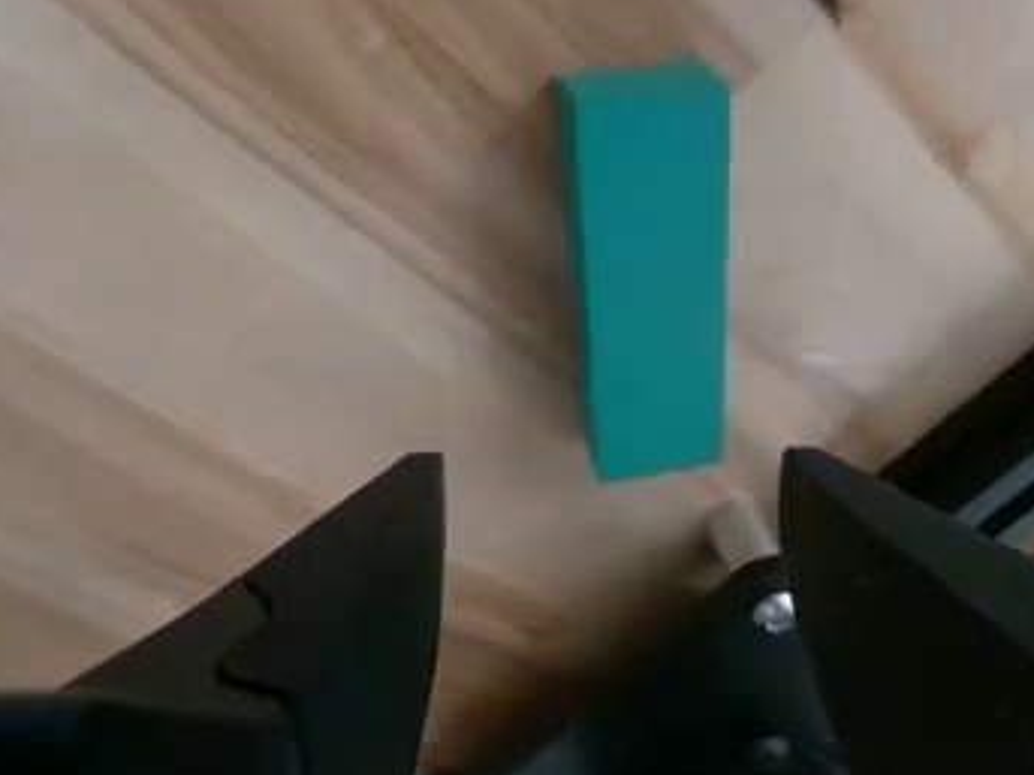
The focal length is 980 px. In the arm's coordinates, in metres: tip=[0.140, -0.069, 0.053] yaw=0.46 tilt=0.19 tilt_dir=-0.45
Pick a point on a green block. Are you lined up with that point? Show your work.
Green block: at (643, 113)
Going straight down, the gripper lands at: (542, 237)
Error right in the picture ≈ 0.014 m
Error up in the picture ≈ 0.026 m
Picture right, in the arm's axes = (cos(yaw), sin(yaw)) = (cos(0.46), sin(0.46)) = (0.896, 0.444)
Picture up, in the arm's axes = (-sin(yaw), cos(yaw)) = (-0.444, 0.896)
Move = error right · picture right + error up · picture up = 0.014 · (0.896, 0.444) + 0.026 · (-0.444, 0.896) = (0.001, 0.030) m
New position = tip + move = (0.140, -0.069) + (0.001, 0.030) = (0.141, -0.039) m
Distance to move = √(0.001² + 0.030²) = 0.030 m
Lined up (within 0.02 m)? 0.030 ≥ 0.02, so no
